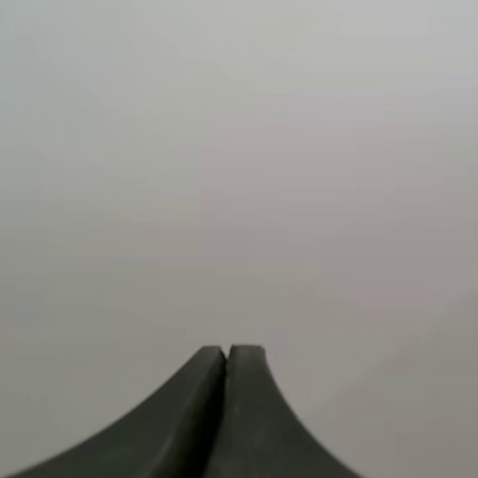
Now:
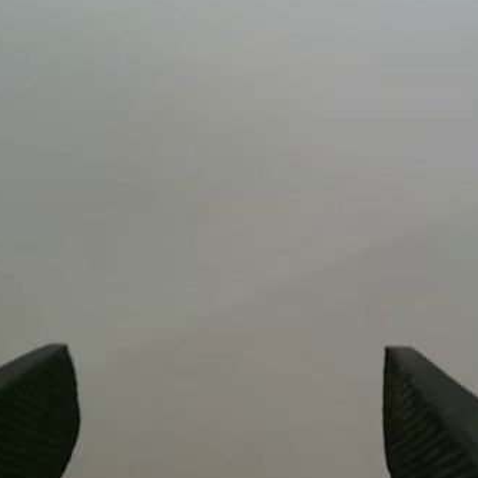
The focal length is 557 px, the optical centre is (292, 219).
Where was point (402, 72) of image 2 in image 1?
[355, 216]
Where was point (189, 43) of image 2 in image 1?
[168, 233]
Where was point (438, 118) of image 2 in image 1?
[396, 247]
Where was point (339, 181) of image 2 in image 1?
[324, 321]
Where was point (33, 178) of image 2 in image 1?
[49, 378]
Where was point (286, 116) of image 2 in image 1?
[264, 275]
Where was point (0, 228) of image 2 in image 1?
[24, 431]
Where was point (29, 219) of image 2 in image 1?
[50, 417]
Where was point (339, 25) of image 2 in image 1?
[291, 190]
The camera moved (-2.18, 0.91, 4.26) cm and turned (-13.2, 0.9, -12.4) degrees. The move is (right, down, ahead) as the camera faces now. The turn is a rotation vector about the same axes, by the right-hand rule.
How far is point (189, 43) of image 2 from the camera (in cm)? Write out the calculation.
In image 1: (168, 233)
Lens distortion: small
Corrected for the turn = (168, 233) rotated by (13.2, -0.9, 12.4) degrees = (169, 75)
Shift in y = 75 - 43 = 32 px
Pixels from centre = 75 - 219 = -144 px
Depth = (focal length × move down - pixels from centre × move ahead) / shift = (557 × 0.91 - (-144) × 4.26) / 32 = (506.87 - (-613.44)) / 32 = 1120.31 / 32 = 35.0 cm
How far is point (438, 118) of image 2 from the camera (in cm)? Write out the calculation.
In image 1: (396, 247)
Lens distortion: small
Corrected for the turn = (396, 247) rotated by (13.2, -0.9, 12.4) degrees = (394, 140)
Shift in x = 394 - 438 = -44 px
Pixels from centre = 394 - 292 = 102 px
Depth = (focal length × move right - pixels from centre × move ahead) / shift = (557 × (-2.18) - 102 × 4.26) / (-44) = (-1214.26 - 434.52) / (-44) = -1648.78 / (-44) = 37.5 cm
